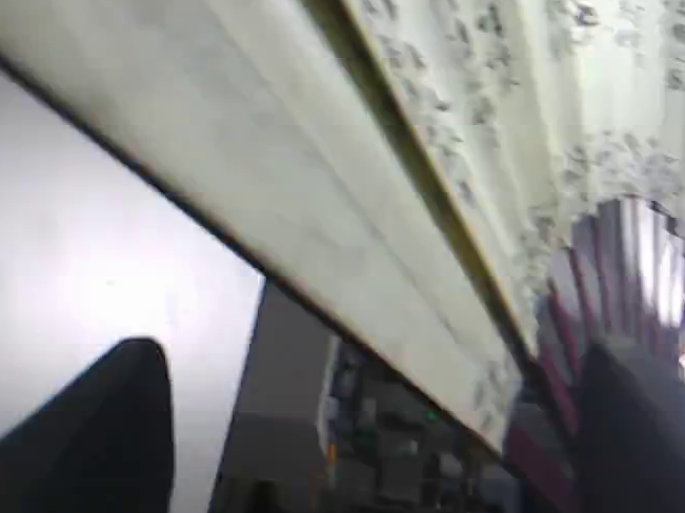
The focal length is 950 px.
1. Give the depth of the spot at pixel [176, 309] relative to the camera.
59.3 centimetres
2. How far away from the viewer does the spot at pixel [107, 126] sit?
10.5 centimetres
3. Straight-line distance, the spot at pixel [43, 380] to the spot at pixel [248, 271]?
34.9 centimetres
